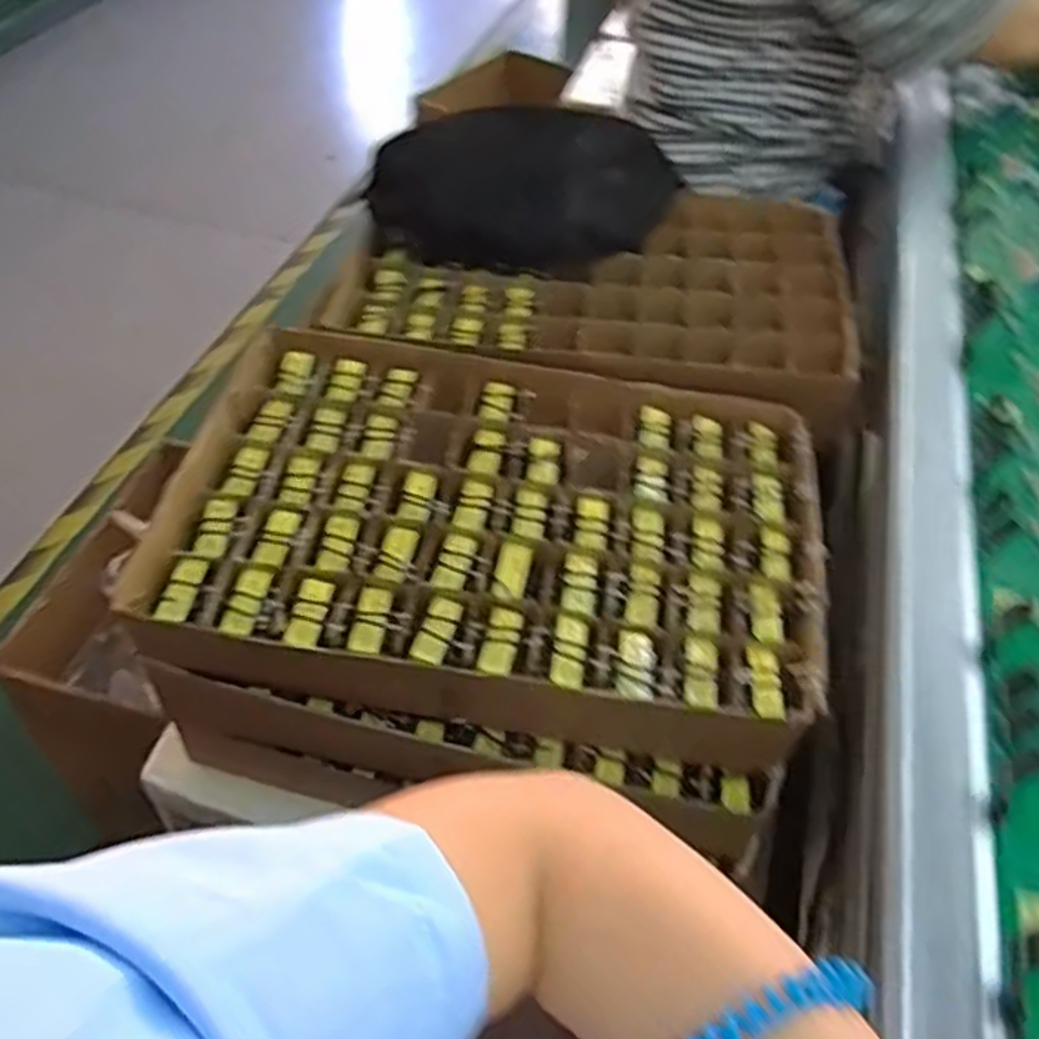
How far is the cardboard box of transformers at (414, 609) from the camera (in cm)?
58.4
